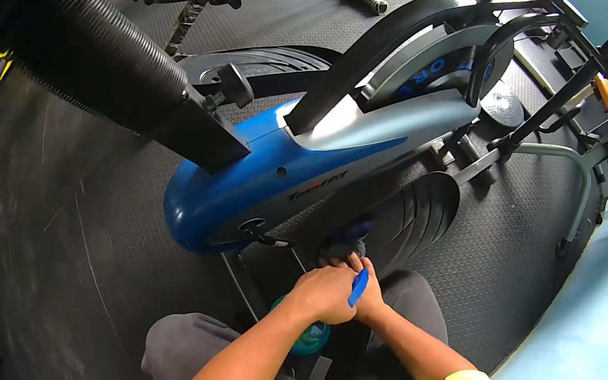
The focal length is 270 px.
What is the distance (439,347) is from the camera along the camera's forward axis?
0.324 m

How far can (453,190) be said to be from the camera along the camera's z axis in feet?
1.768

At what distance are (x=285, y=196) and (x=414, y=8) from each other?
337 mm

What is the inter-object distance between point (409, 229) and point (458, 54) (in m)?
0.378

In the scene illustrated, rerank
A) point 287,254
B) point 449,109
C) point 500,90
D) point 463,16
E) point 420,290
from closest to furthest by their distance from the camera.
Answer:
point 463,16 < point 449,109 < point 420,290 < point 287,254 < point 500,90

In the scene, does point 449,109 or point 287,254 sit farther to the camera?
point 287,254

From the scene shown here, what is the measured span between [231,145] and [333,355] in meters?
0.504

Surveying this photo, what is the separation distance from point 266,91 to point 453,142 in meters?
0.617

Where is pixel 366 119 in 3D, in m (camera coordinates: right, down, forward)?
(0.092, -0.109, 0.398)

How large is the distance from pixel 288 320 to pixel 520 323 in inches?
32.91

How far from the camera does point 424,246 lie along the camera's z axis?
1.747 feet

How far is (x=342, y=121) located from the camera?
15.23 inches

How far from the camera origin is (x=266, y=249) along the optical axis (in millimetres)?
686

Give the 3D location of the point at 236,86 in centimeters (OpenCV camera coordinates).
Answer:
(-7.0, -10.3, 25.3)

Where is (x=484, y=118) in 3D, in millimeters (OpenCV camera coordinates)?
(631, -277, 794)

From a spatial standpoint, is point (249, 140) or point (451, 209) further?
point (451, 209)

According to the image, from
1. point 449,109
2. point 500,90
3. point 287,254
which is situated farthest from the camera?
point 500,90

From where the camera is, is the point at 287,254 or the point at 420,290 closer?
the point at 420,290

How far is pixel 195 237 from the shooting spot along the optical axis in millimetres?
411

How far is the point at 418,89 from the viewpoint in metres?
0.430

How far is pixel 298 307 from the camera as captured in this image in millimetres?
285

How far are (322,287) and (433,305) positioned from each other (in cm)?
33.4

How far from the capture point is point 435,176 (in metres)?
0.550
